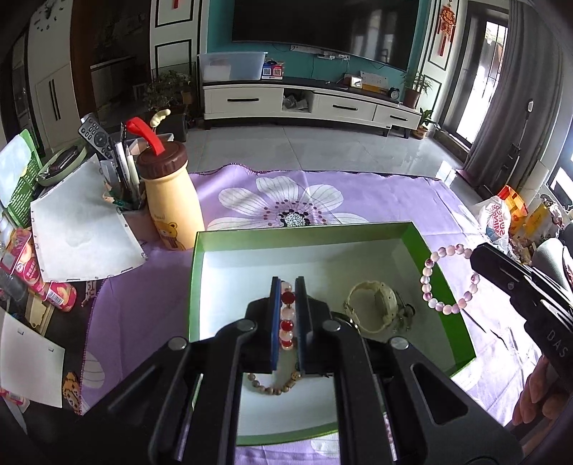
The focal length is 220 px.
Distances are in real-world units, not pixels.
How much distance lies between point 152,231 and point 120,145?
0.13m

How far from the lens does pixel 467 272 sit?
1.006 ft

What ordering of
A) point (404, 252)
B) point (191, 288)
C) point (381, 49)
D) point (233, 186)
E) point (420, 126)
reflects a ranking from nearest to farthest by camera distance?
1. point (191, 288)
2. point (404, 252)
3. point (233, 186)
4. point (381, 49)
5. point (420, 126)

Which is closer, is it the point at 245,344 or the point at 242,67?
the point at 245,344

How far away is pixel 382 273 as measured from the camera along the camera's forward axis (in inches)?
11.50

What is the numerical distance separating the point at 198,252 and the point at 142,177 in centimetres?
10.7

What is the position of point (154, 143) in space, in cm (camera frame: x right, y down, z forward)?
(-14.6, -9.2, 19.9)

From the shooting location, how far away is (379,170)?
56.53 inches

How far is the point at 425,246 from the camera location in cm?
24.2

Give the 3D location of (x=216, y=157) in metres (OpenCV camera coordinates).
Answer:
(-0.446, -0.443, 1.316)

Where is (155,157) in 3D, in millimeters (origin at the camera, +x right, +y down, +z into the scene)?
(-144, -76, 203)

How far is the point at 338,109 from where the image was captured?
1.62 meters

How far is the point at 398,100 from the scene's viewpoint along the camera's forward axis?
1.73 m

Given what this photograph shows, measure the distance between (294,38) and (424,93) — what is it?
5.096 feet

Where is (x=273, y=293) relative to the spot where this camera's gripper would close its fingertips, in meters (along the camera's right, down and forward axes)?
(-0.006, -0.002, -0.027)

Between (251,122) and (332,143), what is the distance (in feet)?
2.21

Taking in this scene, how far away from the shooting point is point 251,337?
0.250ft

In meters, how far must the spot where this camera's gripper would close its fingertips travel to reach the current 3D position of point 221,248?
0.14

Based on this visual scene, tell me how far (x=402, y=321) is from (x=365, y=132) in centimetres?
201.4

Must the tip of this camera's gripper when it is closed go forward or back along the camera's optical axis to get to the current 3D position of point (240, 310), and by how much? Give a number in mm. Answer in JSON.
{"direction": "forward", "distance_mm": 108}

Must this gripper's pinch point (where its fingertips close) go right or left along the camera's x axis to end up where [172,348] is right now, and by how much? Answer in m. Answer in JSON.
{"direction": "left", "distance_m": 0.040}

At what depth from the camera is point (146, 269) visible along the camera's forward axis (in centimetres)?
25.5

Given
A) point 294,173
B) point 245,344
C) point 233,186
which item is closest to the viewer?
point 245,344

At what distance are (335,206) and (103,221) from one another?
372mm

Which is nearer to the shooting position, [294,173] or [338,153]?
[294,173]

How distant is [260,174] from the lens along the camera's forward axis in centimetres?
42.8

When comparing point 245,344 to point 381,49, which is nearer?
point 245,344
